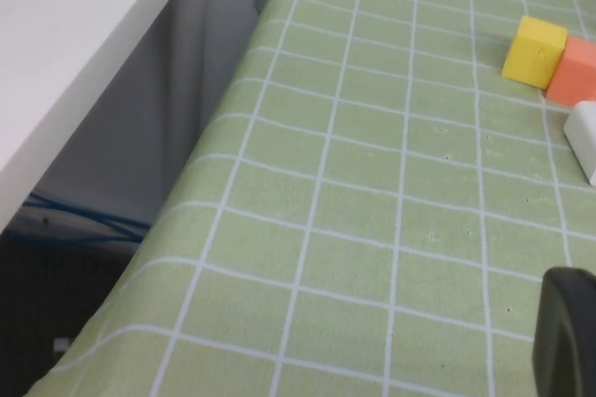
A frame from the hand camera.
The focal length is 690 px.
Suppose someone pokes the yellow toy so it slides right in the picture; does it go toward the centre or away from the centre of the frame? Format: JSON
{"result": "away from the centre"}
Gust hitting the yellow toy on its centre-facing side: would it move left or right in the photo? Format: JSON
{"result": "right"}
